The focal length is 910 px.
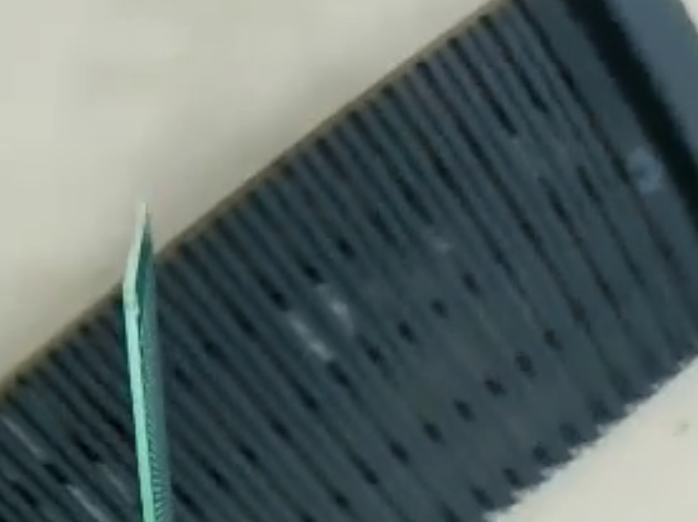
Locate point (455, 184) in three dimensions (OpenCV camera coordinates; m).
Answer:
(0.041, -0.029, 0.344)

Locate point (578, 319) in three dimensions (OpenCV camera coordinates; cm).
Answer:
(9.5, 2.2, 36.9)

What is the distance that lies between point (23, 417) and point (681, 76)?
282 millimetres

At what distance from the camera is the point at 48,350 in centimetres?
32.3

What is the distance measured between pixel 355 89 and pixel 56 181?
0.119m

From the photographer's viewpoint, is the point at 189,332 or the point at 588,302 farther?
the point at 588,302

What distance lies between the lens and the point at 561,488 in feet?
1.331

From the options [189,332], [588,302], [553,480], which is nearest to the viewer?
[189,332]

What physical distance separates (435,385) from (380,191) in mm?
81

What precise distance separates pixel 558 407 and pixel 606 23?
6.19 inches

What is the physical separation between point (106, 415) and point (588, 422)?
202 mm

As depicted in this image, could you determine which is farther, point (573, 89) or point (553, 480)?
point (553, 480)

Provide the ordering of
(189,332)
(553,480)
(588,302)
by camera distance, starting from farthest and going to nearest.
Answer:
(553,480)
(588,302)
(189,332)

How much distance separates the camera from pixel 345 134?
1.084 ft

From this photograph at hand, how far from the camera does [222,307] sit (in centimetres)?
33.4

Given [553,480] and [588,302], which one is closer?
[588,302]

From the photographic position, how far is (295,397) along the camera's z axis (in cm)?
34.6

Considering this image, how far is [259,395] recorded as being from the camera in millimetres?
342

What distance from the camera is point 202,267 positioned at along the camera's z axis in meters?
0.328

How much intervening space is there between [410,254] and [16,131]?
0.155m

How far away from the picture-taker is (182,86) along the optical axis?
334mm

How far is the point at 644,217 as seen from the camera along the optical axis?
36.4 cm

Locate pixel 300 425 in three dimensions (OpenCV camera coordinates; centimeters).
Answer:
(-1.9, 6.4, 34.9)
